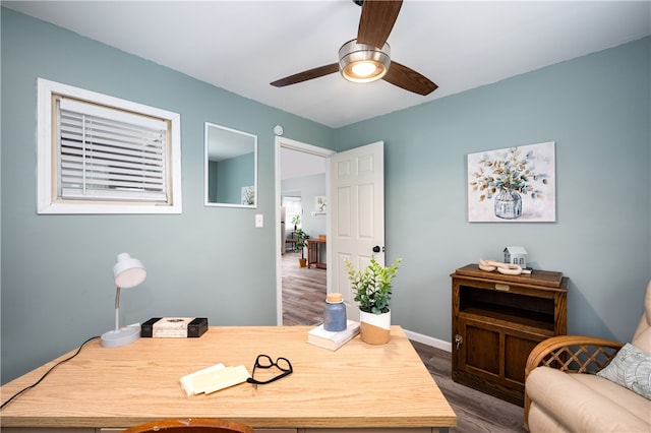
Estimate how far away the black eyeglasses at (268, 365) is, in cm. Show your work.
Edges: (251, 370), (293, 370)
True size ~ 15.6 cm
Size in pixels = 293 - 251 = 42 px
Focal length ~ 270 px
Distance from the camera = focal length * true size / size in pixels = 270 * 15.6 / 42 = 100.3 cm
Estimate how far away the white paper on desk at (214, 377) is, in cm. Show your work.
Edges: (182, 389), (246, 368)
True size ~ 22.6 cm
Size in pixels = sqrt((246 - 182)**2 + (389 - 368)**2) = 67 px
Distance from the camera = focal length * true size / size in pixels = 270 * 22.6 / 67 = 91.1 cm
